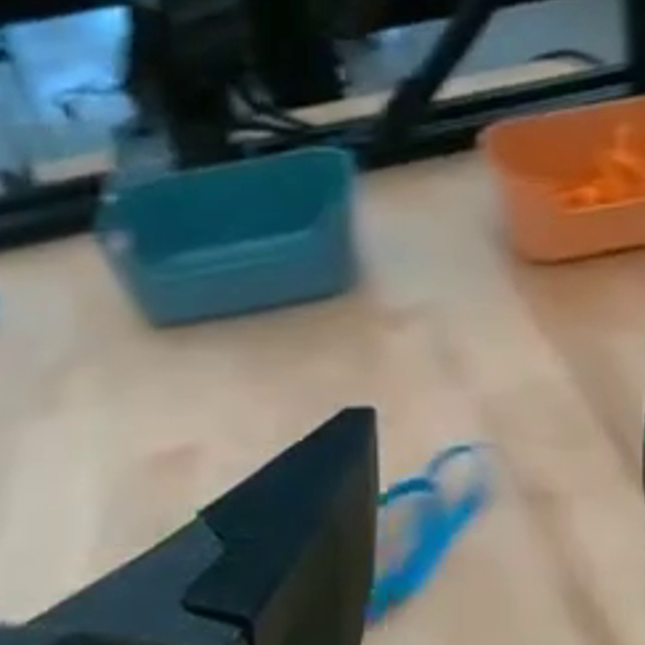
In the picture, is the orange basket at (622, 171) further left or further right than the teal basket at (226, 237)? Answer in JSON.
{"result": "right"}
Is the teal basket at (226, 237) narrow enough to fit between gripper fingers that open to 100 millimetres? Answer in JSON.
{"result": false}
